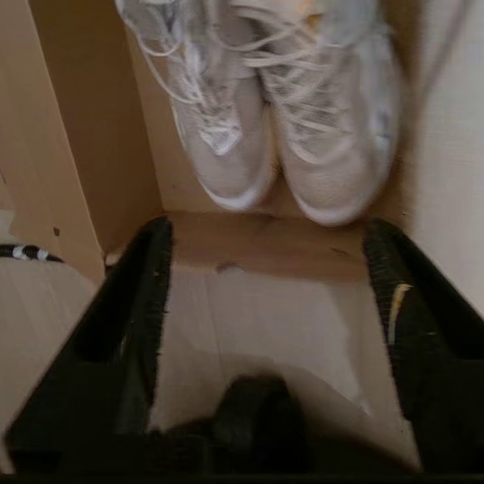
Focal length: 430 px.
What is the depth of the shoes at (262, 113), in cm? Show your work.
Physical size ≈ 22.4 cm
Edges: (171, 113), (402, 113)
Size in the image = 402 - 171 = 231 px
Depth = focal length × physical size / size in the image = 430 × 22.4 / 231 = 41.7 cm
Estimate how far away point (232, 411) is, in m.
0.528
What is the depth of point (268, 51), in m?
0.353
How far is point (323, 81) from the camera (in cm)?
35.9
